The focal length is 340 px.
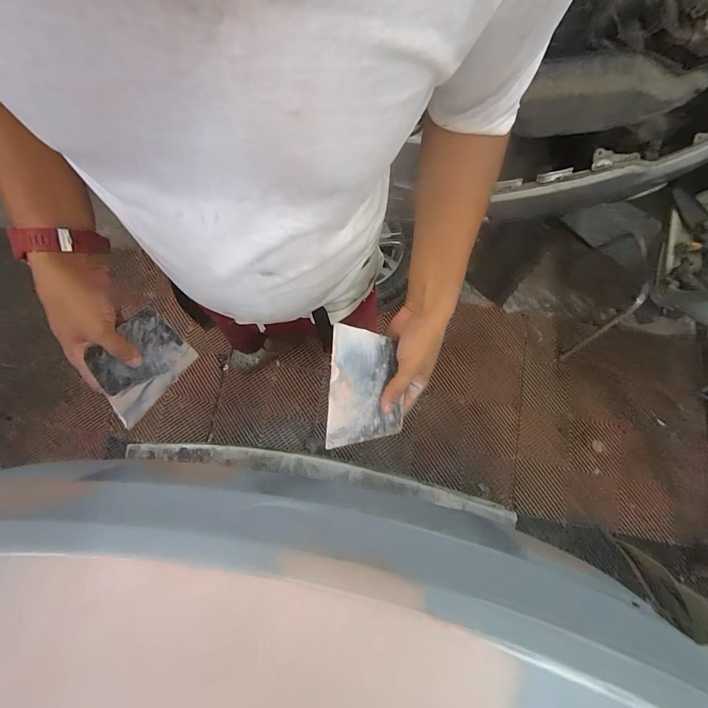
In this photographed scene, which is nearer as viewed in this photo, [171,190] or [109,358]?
[171,190]

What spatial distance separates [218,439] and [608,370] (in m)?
1.599

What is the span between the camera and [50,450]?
1.419m

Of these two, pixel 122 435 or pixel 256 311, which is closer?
pixel 256 311

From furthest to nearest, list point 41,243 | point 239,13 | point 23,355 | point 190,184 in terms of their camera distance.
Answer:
point 23,355 > point 41,243 > point 190,184 > point 239,13

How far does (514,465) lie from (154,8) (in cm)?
150.9

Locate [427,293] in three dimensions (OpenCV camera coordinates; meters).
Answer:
(0.088, -0.072, 0.403)

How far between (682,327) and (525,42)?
1.703m

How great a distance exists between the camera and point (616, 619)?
14.63 inches

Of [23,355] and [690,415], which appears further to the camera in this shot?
[23,355]

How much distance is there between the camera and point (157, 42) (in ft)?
0.532

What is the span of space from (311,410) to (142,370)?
969 millimetres

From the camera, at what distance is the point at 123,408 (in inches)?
15.58

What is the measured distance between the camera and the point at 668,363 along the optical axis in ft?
4.529

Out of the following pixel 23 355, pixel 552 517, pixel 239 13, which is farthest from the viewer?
pixel 23 355

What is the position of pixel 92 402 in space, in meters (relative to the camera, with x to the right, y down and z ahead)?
(-1.256, 0.234, 1.623)

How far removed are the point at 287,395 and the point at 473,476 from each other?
31.65 inches

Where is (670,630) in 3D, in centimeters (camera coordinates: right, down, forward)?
(36.2, 31.6, 38.7)

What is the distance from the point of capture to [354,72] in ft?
0.598

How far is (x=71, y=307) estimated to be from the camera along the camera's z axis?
0.343 m

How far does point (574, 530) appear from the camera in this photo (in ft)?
4.113

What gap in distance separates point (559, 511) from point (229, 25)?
1.600 m

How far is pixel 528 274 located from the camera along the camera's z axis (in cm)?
145.0
